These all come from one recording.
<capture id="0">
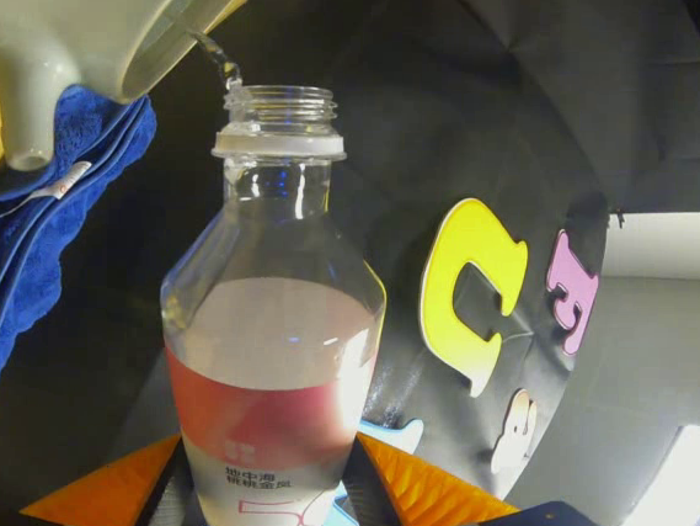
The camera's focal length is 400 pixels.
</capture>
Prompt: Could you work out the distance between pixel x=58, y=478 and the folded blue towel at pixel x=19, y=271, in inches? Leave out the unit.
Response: 14.0

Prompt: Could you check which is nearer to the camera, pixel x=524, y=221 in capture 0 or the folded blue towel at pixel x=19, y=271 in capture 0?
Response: folded blue towel at pixel x=19, y=271 in capture 0

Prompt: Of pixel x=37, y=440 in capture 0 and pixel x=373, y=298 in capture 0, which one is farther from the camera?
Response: pixel x=37, y=440 in capture 0

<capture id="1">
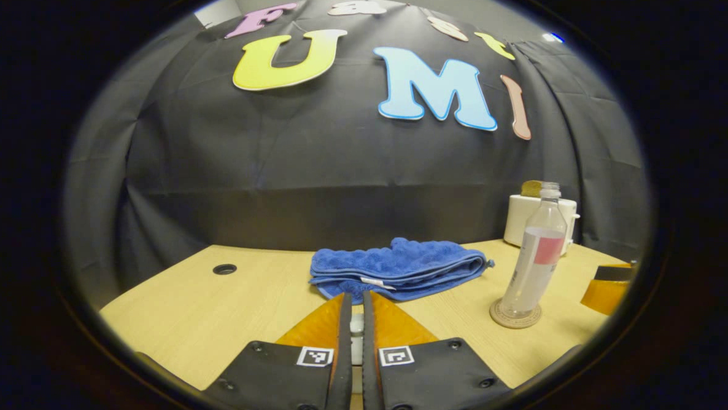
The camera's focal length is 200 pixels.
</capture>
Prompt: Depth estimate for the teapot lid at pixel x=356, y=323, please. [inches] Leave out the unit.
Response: 3.7

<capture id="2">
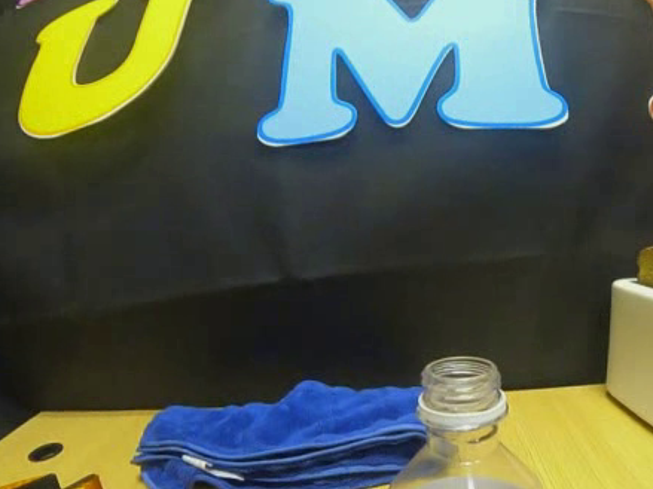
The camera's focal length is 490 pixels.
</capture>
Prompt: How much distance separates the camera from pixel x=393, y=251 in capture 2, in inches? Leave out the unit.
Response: 22.8

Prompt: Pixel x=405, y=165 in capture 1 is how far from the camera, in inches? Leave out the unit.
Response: 18.3

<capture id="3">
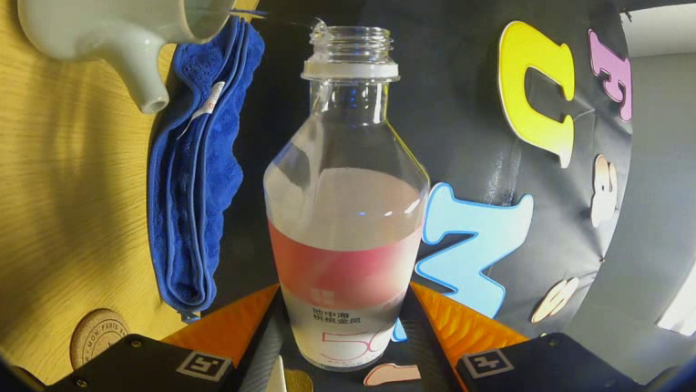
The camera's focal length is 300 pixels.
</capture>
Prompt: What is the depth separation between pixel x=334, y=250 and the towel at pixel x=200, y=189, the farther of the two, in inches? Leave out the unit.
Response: 5.6

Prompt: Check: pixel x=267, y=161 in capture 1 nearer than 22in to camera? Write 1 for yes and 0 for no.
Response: 1

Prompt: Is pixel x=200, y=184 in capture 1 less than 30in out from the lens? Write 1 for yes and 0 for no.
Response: 1

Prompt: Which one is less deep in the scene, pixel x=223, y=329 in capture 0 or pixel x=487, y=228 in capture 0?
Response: pixel x=223, y=329 in capture 0

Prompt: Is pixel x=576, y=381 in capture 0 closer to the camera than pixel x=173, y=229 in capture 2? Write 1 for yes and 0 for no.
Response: 0

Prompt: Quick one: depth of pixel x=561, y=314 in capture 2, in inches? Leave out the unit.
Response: 21.3

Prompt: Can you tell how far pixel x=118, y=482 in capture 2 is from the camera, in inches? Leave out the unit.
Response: 17.6

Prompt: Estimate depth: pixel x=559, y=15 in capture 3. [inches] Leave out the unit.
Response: 20.5

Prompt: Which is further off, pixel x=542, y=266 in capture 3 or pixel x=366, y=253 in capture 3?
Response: pixel x=542, y=266 in capture 3

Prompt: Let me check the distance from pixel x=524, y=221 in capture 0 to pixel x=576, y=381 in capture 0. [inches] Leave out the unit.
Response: 34.3

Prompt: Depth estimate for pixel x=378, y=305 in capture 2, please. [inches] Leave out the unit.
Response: 23.0

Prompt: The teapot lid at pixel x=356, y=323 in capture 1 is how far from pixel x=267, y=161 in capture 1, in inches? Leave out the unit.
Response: 17.8

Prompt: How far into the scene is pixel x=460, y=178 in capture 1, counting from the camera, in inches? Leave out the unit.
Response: 18.9

